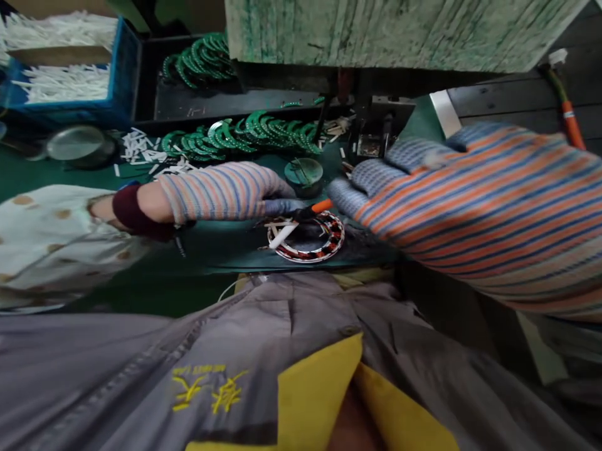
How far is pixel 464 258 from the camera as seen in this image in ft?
0.31

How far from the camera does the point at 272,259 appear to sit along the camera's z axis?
35.4cm

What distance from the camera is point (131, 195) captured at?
0.14 m

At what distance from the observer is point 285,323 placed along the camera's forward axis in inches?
8.39

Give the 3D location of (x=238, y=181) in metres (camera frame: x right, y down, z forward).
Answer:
(-0.054, -0.050, 0.165)

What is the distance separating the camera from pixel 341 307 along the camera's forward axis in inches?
10.38

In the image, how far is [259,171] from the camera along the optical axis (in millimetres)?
180

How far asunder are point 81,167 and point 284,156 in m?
0.41

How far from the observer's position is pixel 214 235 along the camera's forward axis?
35.7 centimetres

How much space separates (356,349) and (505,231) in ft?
0.53

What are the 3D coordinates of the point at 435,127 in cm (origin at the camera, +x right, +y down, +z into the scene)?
(25.9, -25.4, 40.6)

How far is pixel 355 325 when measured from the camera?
0.729 feet

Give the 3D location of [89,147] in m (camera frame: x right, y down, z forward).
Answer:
(-0.397, -0.194, 0.346)

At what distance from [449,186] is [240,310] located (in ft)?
0.80

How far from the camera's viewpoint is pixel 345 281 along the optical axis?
450 millimetres
